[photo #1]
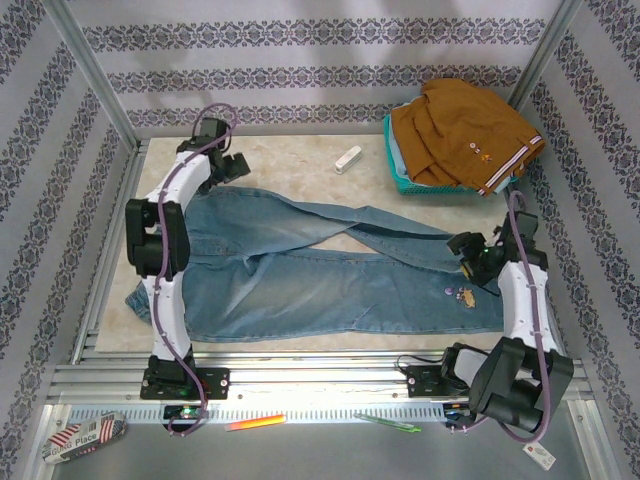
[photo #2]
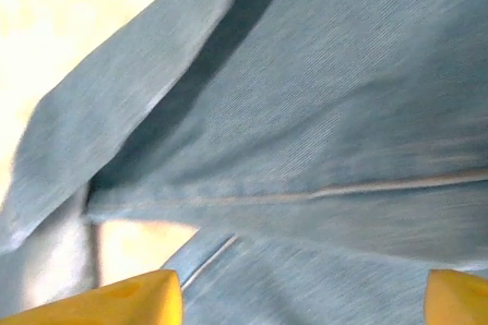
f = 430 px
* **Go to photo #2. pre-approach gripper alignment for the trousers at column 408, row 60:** 0.04 m to the right; 0.02 m up
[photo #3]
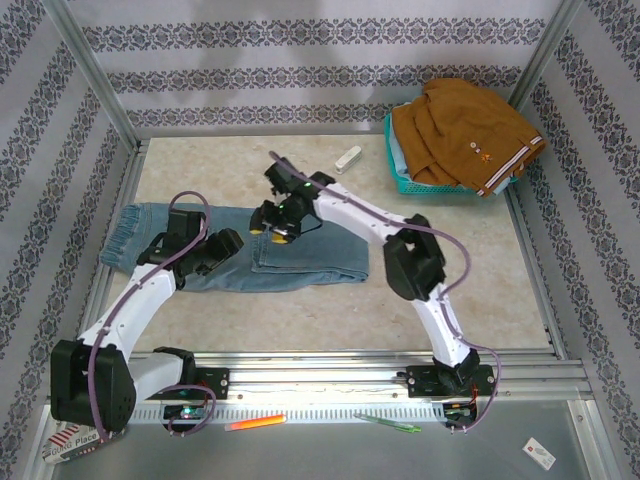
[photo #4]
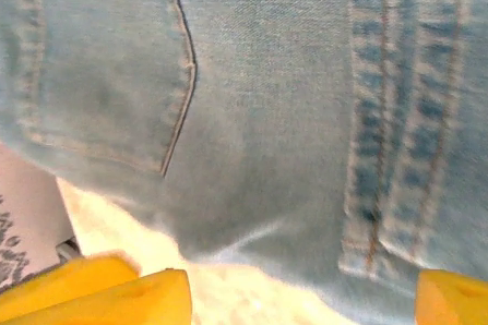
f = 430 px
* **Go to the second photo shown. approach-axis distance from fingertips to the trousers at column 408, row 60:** 0.10 m
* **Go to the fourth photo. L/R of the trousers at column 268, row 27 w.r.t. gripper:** left
